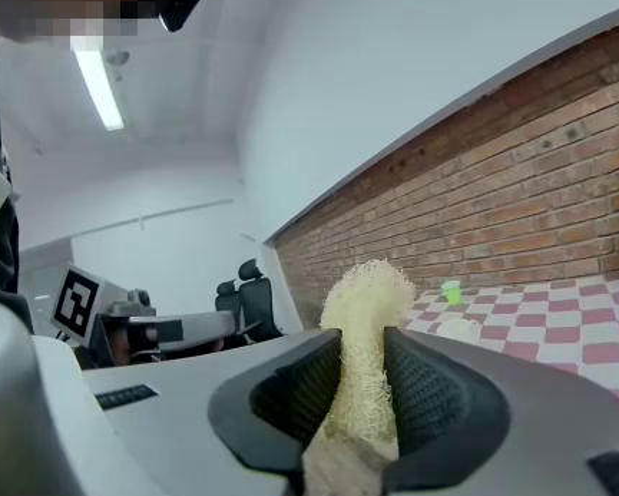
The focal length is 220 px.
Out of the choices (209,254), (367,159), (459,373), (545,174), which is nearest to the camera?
(459,373)

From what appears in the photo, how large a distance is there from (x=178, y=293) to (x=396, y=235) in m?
2.758

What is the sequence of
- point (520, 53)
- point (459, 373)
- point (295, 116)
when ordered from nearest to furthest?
point (459, 373)
point (520, 53)
point (295, 116)

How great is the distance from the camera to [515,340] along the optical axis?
37.2 centimetres

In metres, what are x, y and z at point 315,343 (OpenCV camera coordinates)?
(0.002, 0.044, 0.099)

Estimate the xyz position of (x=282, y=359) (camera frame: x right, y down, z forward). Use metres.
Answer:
(-0.011, 0.042, 0.081)

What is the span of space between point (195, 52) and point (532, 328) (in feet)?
9.800

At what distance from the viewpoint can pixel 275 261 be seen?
3.137m

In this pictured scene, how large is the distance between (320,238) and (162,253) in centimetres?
216.5

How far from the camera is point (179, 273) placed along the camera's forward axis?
8.972 feet

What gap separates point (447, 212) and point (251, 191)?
257.9 cm

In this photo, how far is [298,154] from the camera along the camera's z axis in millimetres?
1479

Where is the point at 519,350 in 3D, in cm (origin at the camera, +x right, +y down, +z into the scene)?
(46.4, 26.1, 33.6)

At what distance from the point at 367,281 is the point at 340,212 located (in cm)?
137.9

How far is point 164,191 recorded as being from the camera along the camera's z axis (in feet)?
8.995

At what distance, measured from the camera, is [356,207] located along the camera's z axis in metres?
1.299

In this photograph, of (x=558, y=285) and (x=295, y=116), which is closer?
(x=558, y=285)

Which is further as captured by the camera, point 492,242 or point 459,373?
point 492,242

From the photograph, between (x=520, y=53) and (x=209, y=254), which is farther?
(x=209, y=254)

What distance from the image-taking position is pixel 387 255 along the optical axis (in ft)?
3.854

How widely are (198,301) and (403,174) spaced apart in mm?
2845

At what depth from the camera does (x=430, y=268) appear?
0.926m

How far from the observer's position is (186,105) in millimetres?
2260
